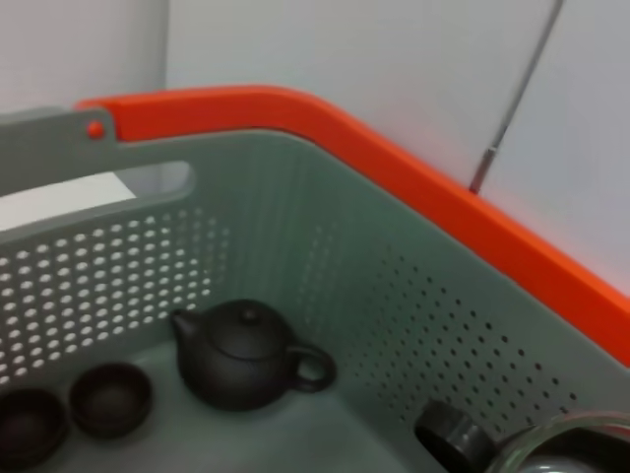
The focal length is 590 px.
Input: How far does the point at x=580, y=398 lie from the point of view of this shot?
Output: 11.0 in.
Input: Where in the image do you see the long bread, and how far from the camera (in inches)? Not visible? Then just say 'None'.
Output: None
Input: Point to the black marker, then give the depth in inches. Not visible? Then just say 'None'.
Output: None
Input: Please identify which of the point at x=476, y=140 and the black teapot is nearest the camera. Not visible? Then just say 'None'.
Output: The point at x=476, y=140.
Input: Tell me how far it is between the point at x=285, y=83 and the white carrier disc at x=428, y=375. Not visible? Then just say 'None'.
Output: None
